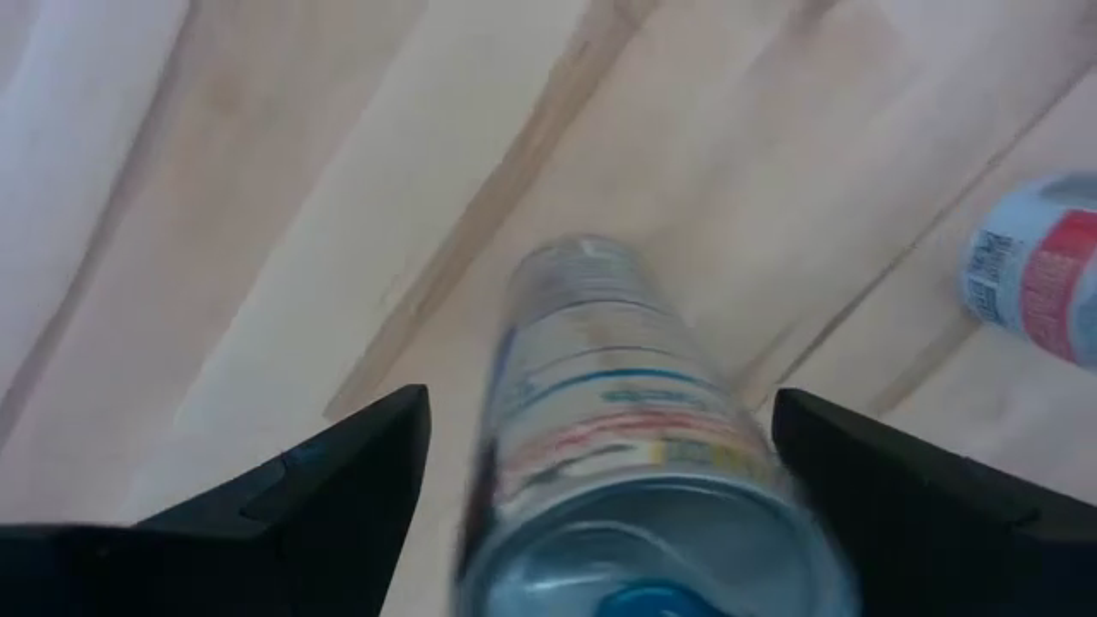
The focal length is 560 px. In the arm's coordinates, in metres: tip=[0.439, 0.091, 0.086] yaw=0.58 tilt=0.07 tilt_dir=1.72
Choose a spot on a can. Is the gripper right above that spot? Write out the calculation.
Can: pixel (1031, 257)
Spot straight below the gripper: (604, 411)
Offset right in the picture ≈ 0.134 m
Offset up in the picture ≈ 0.019 m
Picture right, in the arm's axes = (cos(yaw), sin(yaw)) = (cos(0.58), sin(0.58)) = (0.836, 0.548)
Picture up, in the arm's axes = (-sin(yaw), cos(yaw)) = (-0.548, 0.836)
Move = offset right × picture right + offset up × picture up = 0.134 × (0.836, 0.548) + 0.019 × (-0.548, 0.836) = (0.102, 0.089) m
Target = tip + move = (0.439, 0.091) + (0.102, 0.089) = (0.541, 0.180) m
Length of the move = √(0.102² + 0.089²) = 0.135 m
Lined up (within 0.02 m)? 0.135 ≥ 0.02, so no
